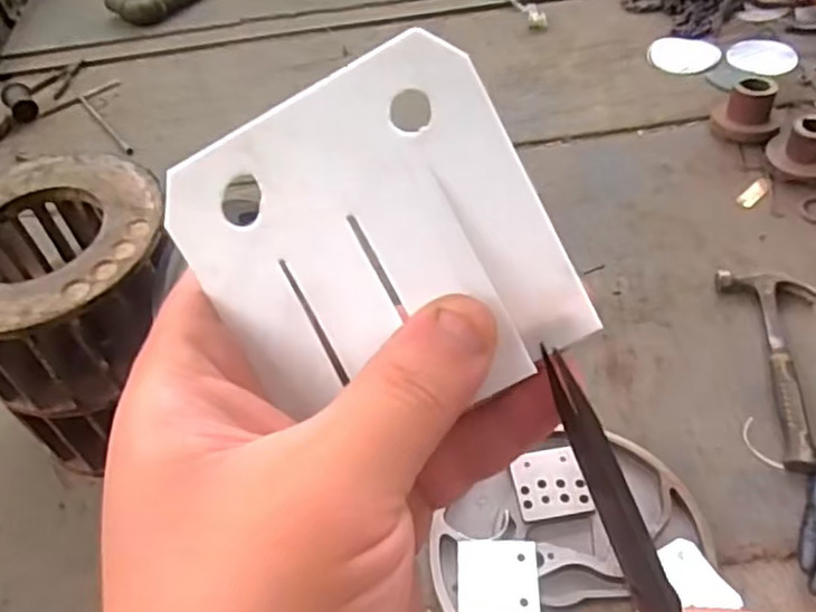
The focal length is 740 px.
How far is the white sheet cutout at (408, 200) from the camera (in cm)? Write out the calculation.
Opposite edges: (306, 87), (488, 398)
Physical span ≈ 9.3 cm
Span in pixels = √((488 - 306)² + (398 - 87)²) = 360 px
Distance = focal length · physical span / span in pixels = 740 · 9.3 / 360 = 19.1 cm
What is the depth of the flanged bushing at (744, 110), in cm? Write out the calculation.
Opposite edges: (709, 121), (779, 121)
Physical span ≈ 12.8 cm
Span in pixels = 779 - 709 = 70 px
Distance = focal length · physical span / span in pixels = 740 · 12.8 / 70 = 135.3 cm
